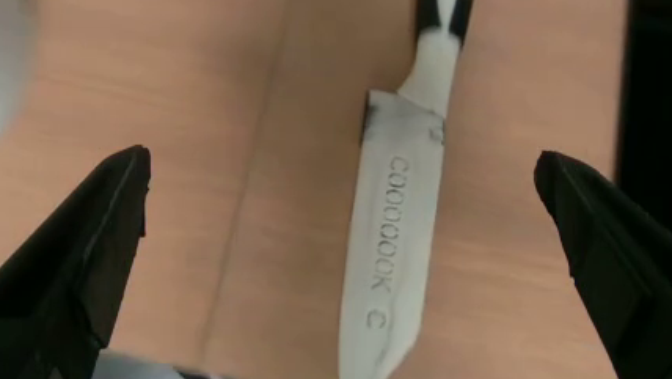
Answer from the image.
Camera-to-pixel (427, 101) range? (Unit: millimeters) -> 295 millimetres
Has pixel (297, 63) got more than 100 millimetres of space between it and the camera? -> yep
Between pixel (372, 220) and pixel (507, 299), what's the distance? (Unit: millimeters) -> 86 millimetres
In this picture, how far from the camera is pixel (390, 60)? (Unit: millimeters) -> 316 millimetres
